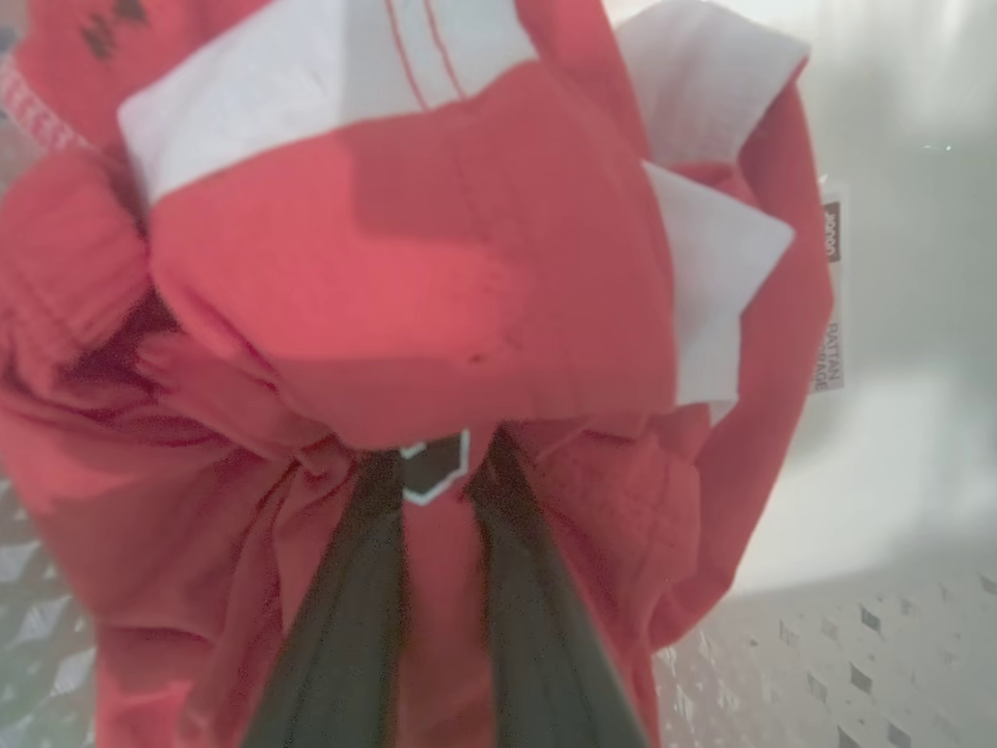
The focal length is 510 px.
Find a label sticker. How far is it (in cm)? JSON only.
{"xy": [829, 377], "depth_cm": 15.6}
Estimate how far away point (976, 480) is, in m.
0.154
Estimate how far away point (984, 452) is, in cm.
15.1
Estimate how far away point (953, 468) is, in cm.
15.7
